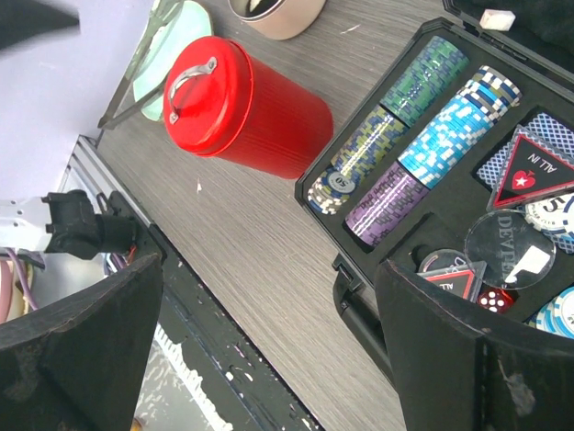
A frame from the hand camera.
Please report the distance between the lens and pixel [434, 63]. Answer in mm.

326mm.

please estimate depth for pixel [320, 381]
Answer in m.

0.430m.

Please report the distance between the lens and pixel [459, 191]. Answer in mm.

315mm.

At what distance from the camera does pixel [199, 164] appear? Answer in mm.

591mm.

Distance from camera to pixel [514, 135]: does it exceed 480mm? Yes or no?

No.

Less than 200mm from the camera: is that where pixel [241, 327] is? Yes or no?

No.

